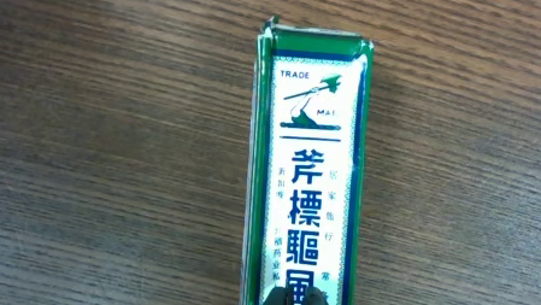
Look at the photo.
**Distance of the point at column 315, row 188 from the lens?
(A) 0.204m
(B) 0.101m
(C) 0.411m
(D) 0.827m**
(B) 0.101m

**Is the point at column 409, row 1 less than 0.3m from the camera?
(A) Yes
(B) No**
(A) Yes

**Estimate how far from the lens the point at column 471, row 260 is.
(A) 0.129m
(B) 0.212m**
(A) 0.129m

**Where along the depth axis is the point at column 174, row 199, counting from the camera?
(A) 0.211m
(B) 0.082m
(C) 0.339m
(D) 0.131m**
(D) 0.131m

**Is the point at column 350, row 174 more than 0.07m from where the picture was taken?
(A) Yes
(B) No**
(A) Yes

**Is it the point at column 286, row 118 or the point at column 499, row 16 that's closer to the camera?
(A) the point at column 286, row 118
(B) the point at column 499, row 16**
(A) the point at column 286, row 118

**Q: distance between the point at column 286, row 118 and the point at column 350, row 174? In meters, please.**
0.022m

